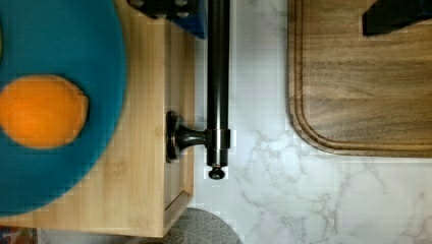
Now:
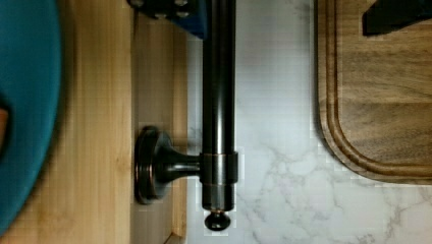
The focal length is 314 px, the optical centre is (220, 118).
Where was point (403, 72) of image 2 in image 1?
[349, 76]
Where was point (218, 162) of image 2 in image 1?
[217, 134]
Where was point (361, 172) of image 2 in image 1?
[318, 147]
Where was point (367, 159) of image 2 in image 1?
[323, 137]
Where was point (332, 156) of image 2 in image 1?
[298, 135]
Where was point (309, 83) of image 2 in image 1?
[283, 84]
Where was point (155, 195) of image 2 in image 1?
[176, 156]
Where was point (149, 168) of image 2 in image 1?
[172, 138]
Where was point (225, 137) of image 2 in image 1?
[222, 118]
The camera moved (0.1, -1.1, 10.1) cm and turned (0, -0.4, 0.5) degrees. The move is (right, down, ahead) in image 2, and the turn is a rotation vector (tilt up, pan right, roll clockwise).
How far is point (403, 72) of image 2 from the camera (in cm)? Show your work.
In image 1: (349, 76)
Lens distortion: small
Corrected for the turn = (349, 76) rotated by (0, 0.4, -0.5) degrees = (351, 75)
Disparity in x = 351 - 403 = -52 px
Pixels from centre = 351 - 220 = 131 px
Depth = (focal length * move right - pixels from centre * move ahead) / disparity = (314 * 0.1 - 131 * 10.1) / (-52) = (31.4 - 1323.1) / (-52) = -1291.7 / (-52) = 24.8 cm
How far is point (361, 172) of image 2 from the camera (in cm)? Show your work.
In image 1: (318, 147)
Lens distortion: small
Corrected for the turn = (318, 147) rotated by (0, 0.4, -0.5) degrees = (321, 146)
Disparity in x = 321 - 361 = -40 px
Pixels from centre = 321 - 220 = 101 px
Depth = (focal length * move right - pixels from centre * move ahead) / disparity = (314 * 0.1 - 101 * 10.1) / (-40) = (31.4 - 1020.1) / (-40) = -988.7 / (-40) = 24.7 cm
